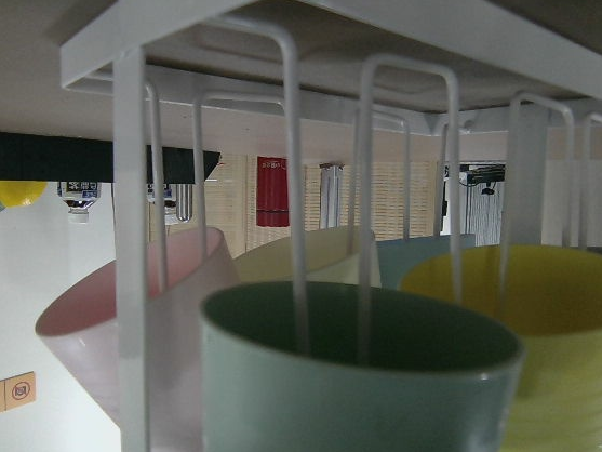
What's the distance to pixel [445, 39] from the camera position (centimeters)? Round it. 12
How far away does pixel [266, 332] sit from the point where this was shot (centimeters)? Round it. 14
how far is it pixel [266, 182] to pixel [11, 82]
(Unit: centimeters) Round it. 66
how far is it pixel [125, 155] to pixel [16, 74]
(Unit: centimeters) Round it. 13
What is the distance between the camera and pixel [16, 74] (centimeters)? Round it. 23
